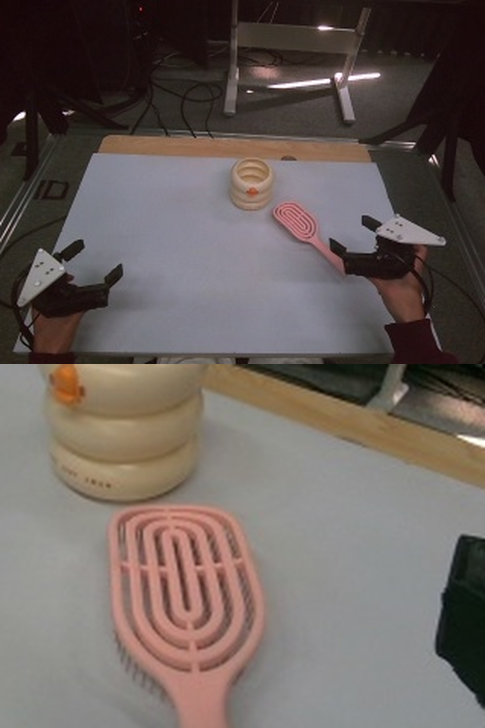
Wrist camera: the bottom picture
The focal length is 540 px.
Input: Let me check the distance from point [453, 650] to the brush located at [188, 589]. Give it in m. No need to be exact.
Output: Around 0.17 m.
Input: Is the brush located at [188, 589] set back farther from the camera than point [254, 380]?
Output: Nope
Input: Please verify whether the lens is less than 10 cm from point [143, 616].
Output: Nope
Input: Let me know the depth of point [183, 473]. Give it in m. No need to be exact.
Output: Estimated at 0.35 m.
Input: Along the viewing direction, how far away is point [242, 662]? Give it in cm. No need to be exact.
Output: About 24 cm from the camera.
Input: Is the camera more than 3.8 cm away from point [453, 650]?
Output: Yep
